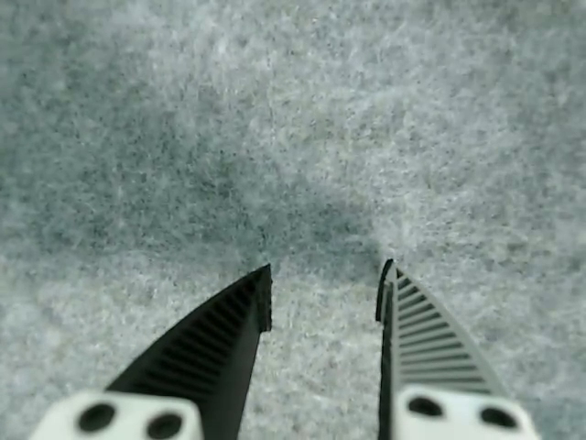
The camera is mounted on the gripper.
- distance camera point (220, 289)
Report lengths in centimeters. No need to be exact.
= 13
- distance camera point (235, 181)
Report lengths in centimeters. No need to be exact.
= 12
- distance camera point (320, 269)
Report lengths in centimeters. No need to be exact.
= 13
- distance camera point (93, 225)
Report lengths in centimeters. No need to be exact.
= 13
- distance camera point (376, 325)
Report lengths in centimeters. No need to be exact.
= 13
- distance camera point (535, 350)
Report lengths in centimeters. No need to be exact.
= 13
